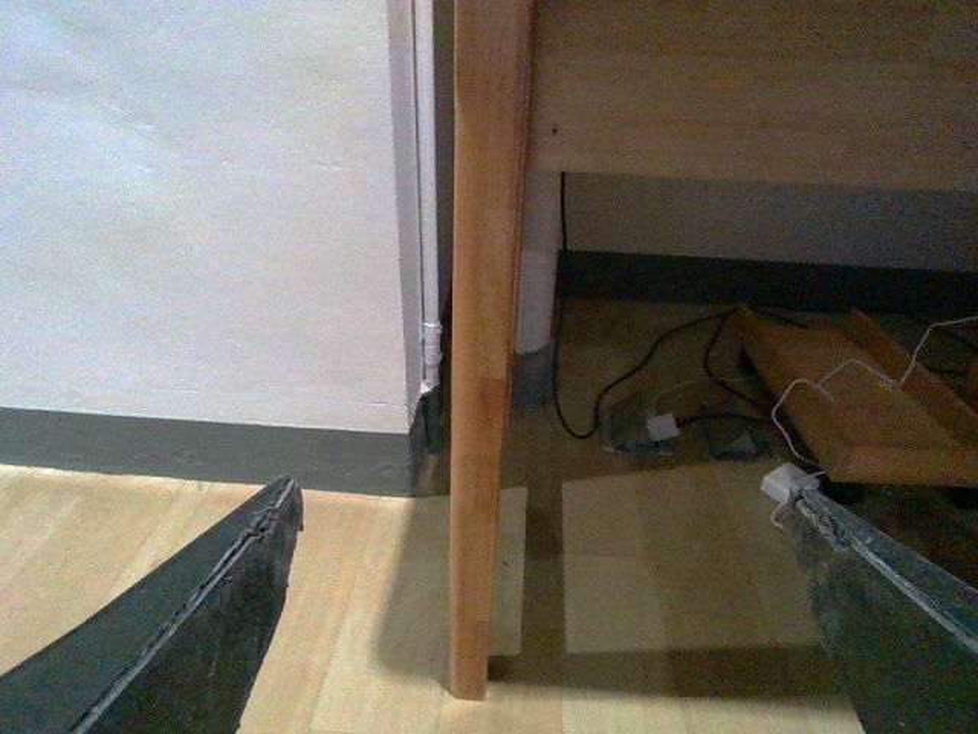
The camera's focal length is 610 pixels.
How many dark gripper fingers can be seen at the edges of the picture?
There are two gripper fingers.

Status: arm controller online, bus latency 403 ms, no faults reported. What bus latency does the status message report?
403 ms

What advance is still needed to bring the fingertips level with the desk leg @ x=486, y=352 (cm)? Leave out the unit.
28.9

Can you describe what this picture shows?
A gripper's two dark fingers face a wooden furniture leg on a light wood floor, with a white wall to the left and cables and a wooden tray-like piece in the shadow to the right.

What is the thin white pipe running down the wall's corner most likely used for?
Carrying water or enclosing cables

